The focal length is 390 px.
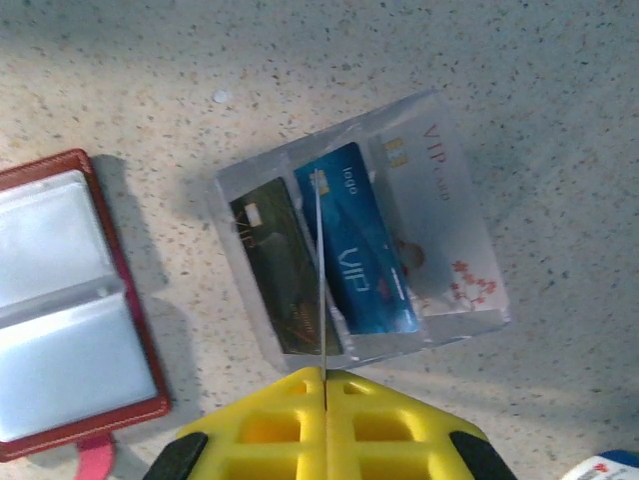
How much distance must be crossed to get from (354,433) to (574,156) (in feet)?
0.726

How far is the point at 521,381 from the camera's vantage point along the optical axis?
0.227m

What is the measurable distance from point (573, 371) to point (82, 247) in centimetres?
28.8

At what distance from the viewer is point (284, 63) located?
214 millimetres

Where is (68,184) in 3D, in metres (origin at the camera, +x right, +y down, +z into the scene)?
(-0.137, -0.032, 0.210)

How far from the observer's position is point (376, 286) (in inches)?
6.84

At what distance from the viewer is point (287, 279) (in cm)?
18.2

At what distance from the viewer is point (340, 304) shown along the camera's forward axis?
181mm

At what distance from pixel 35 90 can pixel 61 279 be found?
106mm

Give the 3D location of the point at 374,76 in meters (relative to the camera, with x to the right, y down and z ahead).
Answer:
(0.030, -0.092, 0.215)

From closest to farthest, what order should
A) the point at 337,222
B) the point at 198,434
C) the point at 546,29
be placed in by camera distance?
the point at 198,434 < the point at 337,222 < the point at 546,29

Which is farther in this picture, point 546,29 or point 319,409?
point 546,29

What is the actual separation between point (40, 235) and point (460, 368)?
0.812ft

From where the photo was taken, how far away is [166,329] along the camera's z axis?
8.86 inches

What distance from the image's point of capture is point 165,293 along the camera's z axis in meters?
0.223

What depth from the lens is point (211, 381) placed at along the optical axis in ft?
0.745

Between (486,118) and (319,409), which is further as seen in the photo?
(486,118)
